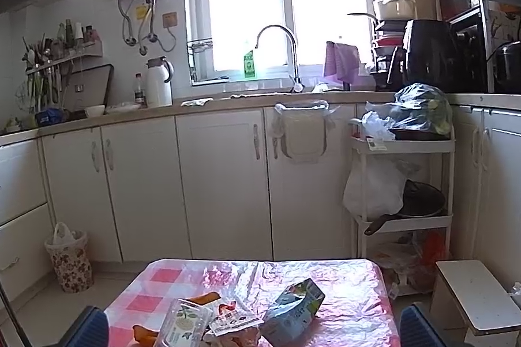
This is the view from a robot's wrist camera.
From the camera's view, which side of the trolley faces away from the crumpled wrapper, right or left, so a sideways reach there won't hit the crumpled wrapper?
right

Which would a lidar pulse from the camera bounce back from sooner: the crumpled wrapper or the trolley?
the crumpled wrapper

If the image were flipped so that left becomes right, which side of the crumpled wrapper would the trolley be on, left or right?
left

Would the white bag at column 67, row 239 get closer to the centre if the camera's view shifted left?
yes

